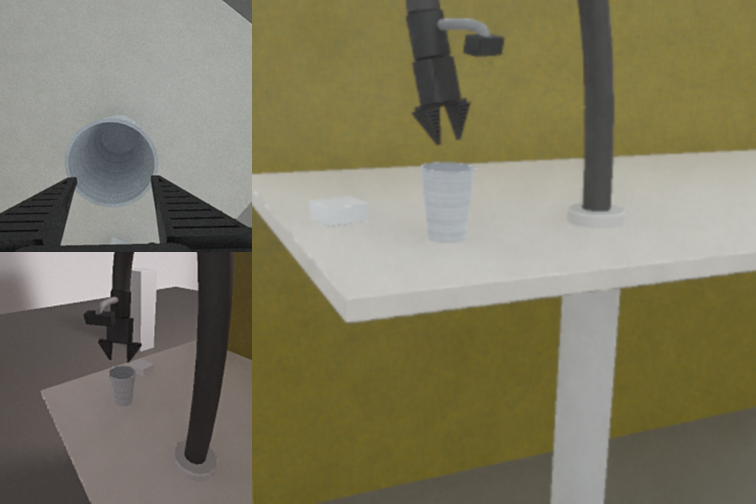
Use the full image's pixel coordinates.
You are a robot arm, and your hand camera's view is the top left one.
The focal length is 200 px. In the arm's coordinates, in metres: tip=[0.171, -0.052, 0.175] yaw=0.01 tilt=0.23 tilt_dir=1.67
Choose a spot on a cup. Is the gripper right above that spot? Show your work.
Cup: at (112, 161)
Where the gripper would land: (123, 132)
Gap right in the picture ≈ -0.013 m
Gap up in the picture ≈ -0.029 m
Picture right, in the arm's axes = (cos(yaw), sin(yaw)) = (cos(0.01), sin(0.01)) = (1.000, 0.010)
Picture up, in the arm's axes = (-sin(yaw), cos(yaw)) = (-0.010, 1.000)
Move = gap right · picture right + gap up · picture up = -0.013 · (1.000, 0.010) + (-0.029) · (-0.010, 1.000) = (-0.013, -0.029) m
Goal = tip + move = (0.171, -0.052) + (-0.013, -0.029) = (0.158, -0.081) m
Distance to move = √((-0.013)² + (-0.029)²) = 0.032 m
Lined up (within 0.02 m)? 0.032 ≥ 0.02, so no
